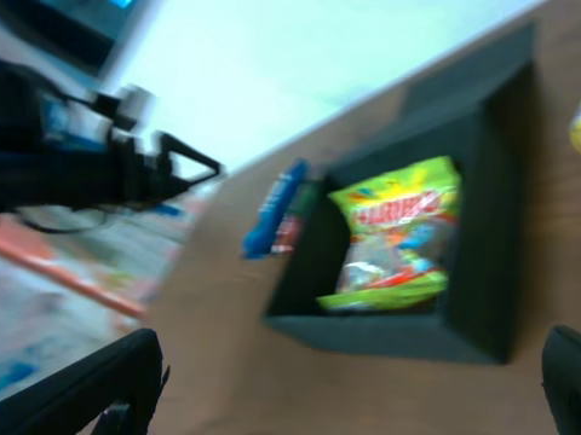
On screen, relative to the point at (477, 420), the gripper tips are higher.
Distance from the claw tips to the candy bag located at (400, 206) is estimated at 30.2cm.
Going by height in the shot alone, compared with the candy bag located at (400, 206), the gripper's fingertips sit lower.
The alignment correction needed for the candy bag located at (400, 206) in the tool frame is 5.1cm to the right and 8.1cm down.
